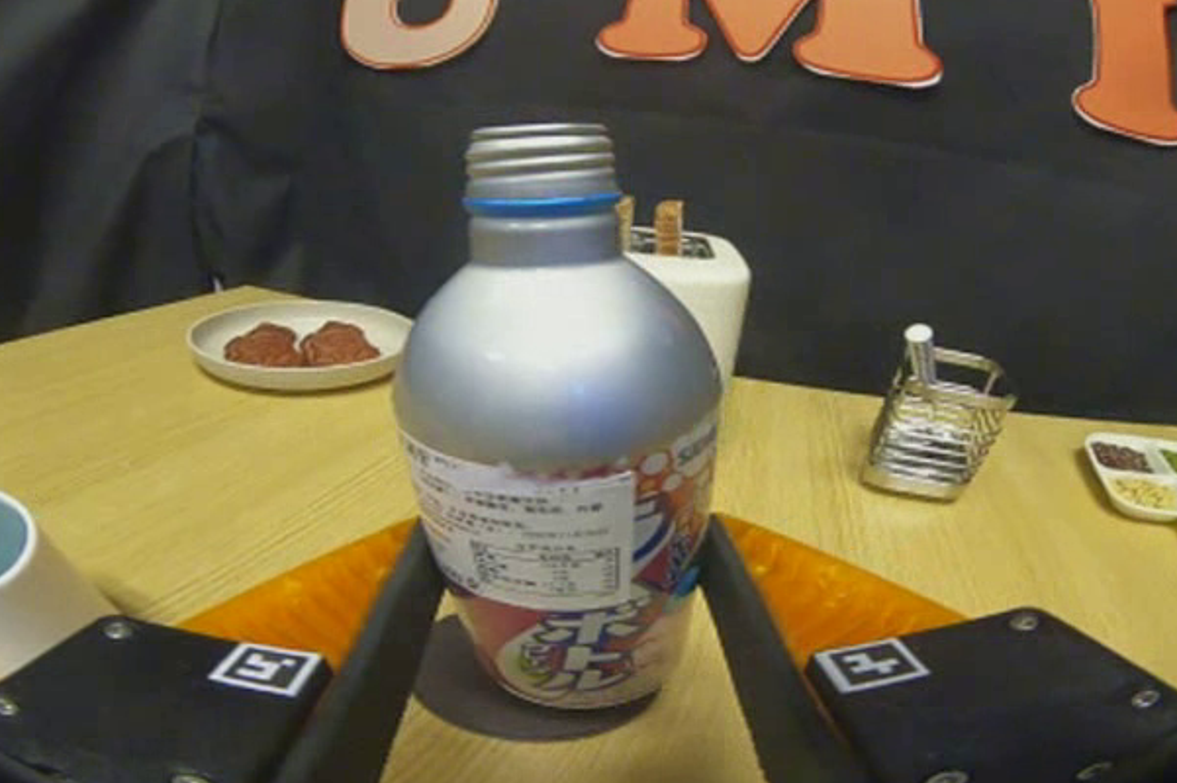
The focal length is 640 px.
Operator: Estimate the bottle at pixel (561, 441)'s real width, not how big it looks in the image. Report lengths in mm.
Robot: Approximately 59 mm.
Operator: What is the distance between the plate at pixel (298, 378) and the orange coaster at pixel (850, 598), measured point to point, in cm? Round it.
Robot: Approximately 47 cm.
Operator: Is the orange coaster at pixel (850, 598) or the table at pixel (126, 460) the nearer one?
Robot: The orange coaster.
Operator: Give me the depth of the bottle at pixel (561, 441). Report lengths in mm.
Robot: Approximately 101 mm.
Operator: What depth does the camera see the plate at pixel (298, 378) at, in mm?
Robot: Approximately 488 mm.
